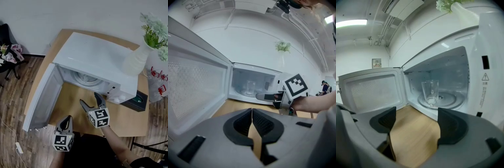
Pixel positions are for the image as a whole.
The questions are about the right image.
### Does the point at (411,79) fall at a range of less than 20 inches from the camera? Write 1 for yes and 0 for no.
1

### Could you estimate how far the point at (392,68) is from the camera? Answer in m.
I'd estimate 0.238 meters.

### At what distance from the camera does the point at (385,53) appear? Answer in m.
Estimated at 2.090 meters.

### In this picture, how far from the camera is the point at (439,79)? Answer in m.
The point at (439,79) sits about 0.386 meters away.

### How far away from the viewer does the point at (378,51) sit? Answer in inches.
71.3 inches, roughly.

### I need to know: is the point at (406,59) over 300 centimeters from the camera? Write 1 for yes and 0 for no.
0

